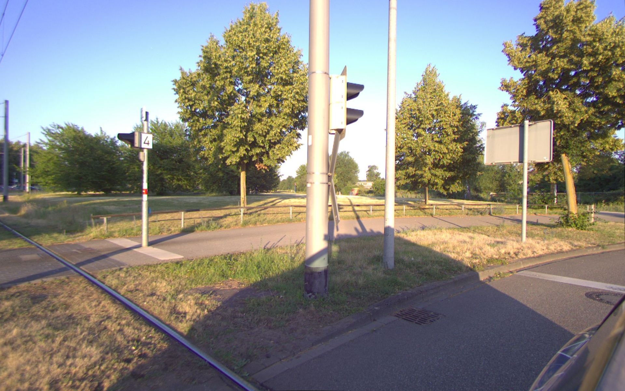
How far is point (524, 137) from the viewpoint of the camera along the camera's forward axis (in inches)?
370

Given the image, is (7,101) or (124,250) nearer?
(124,250)

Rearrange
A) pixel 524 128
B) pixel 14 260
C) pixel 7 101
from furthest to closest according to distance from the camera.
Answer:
pixel 7 101 → pixel 524 128 → pixel 14 260

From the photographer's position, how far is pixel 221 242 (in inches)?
359

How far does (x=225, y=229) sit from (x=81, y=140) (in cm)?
3722

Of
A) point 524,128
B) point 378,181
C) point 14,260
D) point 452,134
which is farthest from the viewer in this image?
point 378,181

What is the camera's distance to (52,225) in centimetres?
1296

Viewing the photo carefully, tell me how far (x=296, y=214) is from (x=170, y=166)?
28.5 metres

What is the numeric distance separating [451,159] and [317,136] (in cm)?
1618

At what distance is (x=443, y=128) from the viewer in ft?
63.0

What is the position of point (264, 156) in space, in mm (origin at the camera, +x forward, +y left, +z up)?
(15463, 2101, 1625)

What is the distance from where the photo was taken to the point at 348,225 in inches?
505

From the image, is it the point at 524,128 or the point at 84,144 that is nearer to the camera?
the point at 524,128

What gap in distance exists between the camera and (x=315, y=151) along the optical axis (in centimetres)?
447

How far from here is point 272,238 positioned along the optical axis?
974cm

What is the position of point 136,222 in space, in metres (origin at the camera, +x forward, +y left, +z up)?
(12.56, 6.67, -1.13)

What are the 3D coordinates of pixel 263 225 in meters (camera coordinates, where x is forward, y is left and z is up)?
(12.55, 1.73, -1.27)

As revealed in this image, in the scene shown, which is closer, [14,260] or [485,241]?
[14,260]

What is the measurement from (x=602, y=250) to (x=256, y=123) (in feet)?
40.7

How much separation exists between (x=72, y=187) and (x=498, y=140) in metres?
43.2

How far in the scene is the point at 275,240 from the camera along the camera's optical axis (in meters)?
9.35

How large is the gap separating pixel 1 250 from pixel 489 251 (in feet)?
38.3

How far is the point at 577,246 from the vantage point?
8.62m
